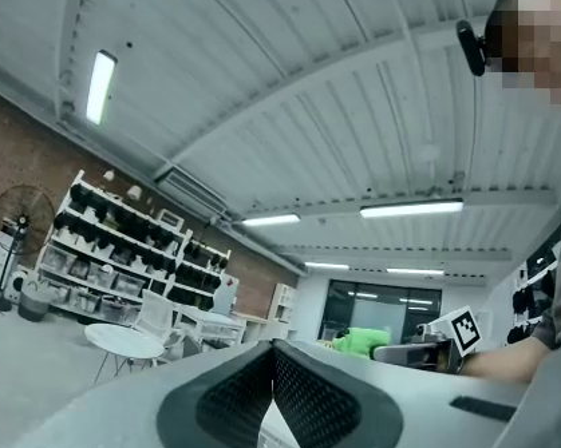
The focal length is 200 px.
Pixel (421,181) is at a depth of 224.5 centimeters.
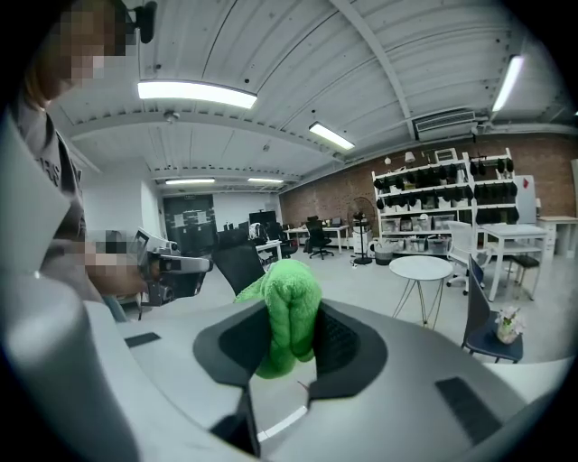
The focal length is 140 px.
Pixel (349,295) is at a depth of 180.4 centimeters.
